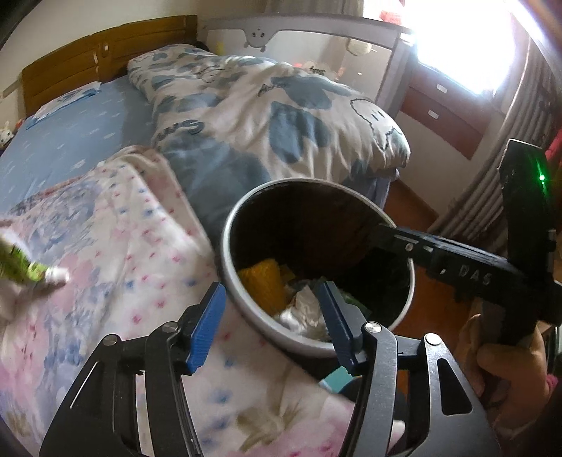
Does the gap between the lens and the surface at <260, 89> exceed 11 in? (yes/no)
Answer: yes
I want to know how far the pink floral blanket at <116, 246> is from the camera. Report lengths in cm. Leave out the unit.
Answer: 18.4
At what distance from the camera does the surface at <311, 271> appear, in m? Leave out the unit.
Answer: 0.341
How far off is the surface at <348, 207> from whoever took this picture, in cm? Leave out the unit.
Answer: 27.0
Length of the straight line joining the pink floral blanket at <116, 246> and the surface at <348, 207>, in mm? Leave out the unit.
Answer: 280
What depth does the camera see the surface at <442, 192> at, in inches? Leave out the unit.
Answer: 43.6
